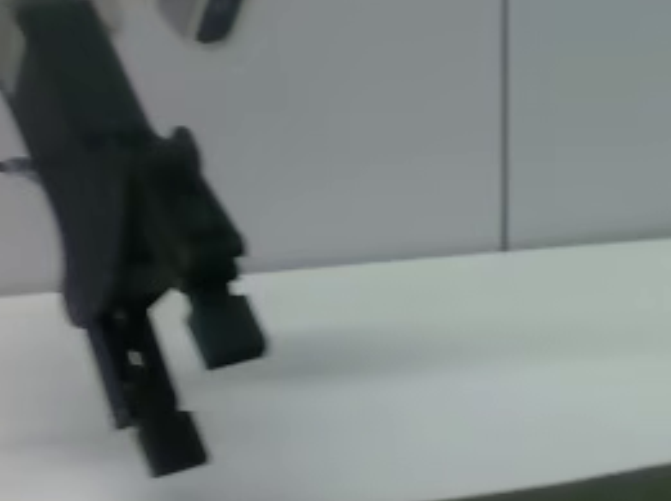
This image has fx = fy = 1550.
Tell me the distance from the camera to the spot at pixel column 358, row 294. 30.9 inches
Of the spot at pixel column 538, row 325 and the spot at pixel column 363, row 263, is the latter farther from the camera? yes
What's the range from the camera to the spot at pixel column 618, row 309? 29.3 inches
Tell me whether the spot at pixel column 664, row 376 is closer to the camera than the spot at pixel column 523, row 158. yes
